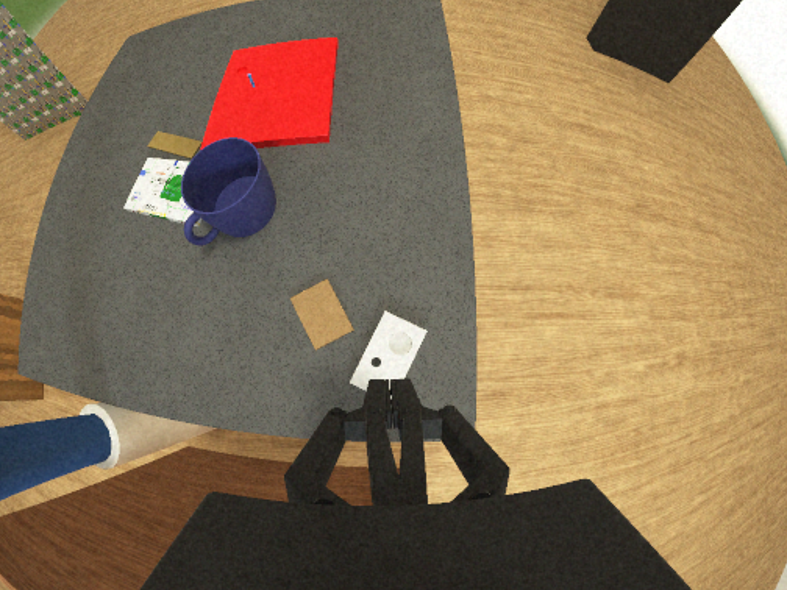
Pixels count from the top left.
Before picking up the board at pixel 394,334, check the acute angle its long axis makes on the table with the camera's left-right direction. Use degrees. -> 64
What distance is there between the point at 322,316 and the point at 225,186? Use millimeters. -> 208
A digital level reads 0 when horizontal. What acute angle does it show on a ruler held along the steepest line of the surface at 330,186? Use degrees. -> 0
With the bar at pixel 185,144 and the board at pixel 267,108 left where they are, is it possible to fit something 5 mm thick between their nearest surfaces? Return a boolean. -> true
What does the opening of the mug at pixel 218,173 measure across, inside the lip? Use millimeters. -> 87
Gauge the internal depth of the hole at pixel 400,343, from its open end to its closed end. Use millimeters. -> 6
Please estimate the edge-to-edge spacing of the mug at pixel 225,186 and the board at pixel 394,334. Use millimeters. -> 168
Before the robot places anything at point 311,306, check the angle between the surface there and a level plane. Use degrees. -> 0
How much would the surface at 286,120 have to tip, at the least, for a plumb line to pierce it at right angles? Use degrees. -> 0
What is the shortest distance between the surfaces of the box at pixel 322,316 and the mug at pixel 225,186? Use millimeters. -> 91
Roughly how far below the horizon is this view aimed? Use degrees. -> 79
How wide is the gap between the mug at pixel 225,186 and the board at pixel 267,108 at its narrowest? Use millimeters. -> 44
